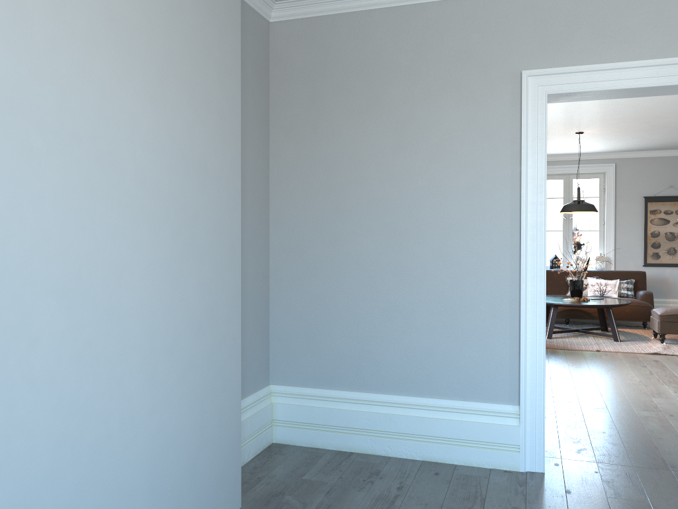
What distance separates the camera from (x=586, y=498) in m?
2.90

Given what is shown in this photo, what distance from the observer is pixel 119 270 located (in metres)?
1.96

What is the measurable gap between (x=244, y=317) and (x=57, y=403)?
173 cm

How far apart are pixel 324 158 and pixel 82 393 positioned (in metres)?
2.19

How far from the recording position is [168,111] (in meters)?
2.22

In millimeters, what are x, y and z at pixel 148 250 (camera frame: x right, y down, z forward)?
(-685, 1, 2113)

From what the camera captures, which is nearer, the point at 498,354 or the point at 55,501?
the point at 55,501

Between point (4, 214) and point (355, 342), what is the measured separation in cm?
234

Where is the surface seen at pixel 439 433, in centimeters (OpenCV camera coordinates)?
(58, 105, 337)

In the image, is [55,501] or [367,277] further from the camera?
[367,277]

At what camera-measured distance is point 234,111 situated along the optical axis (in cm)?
271

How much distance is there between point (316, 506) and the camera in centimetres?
281

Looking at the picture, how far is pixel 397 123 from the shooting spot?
3.47 m

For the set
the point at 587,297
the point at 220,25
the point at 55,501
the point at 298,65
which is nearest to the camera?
the point at 55,501

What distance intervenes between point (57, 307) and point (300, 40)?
8.22ft

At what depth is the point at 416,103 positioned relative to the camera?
3431 millimetres

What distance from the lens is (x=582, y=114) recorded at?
6.80 metres

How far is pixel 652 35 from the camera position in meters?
3.04

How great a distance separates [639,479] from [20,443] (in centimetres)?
299

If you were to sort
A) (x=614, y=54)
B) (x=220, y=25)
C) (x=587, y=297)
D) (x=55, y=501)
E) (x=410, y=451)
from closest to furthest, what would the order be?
(x=55, y=501) < (x=220, y=25) < (x=614, y=54) < (x=410, y=451) < (x=587, y=297)

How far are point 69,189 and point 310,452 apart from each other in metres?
2.35

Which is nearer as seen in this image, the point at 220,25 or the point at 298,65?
the point at 220,25

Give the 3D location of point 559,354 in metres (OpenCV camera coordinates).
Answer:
(2.50, 1.17, 6.64)
